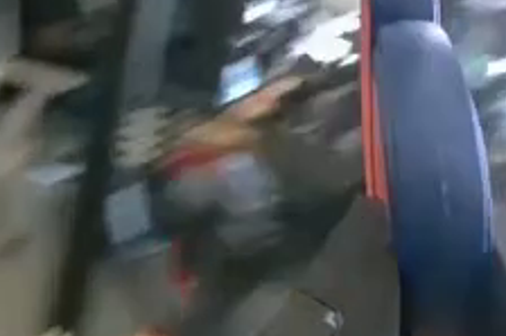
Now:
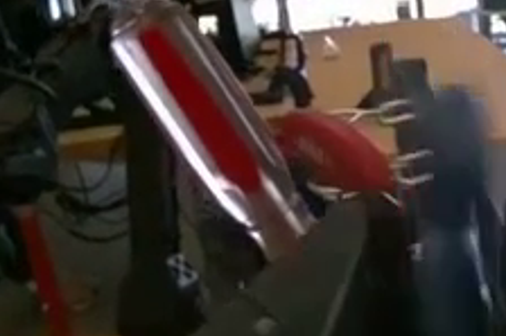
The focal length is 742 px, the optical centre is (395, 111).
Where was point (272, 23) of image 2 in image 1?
hidden
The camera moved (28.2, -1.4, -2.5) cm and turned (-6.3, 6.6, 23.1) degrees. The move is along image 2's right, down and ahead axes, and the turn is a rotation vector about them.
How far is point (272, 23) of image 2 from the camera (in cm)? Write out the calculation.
In image 1: hidden, so can't triangulate
Estimated depth ≈ 301.4 cm
